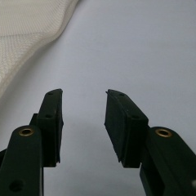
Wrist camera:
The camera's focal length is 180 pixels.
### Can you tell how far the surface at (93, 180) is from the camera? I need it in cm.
about 13.9 cm

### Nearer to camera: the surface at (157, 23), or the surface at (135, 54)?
the surface at (135, 54)

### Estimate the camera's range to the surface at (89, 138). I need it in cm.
about 16.2 cm

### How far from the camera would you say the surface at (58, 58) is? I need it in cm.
about 23.6 cm

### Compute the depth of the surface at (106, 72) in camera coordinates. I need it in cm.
about 21.5 cm

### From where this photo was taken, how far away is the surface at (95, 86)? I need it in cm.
about 20.1 cm

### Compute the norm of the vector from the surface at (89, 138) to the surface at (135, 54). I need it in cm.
about 12.7 cm

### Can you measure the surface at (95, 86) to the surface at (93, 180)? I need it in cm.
about 10.0 cm

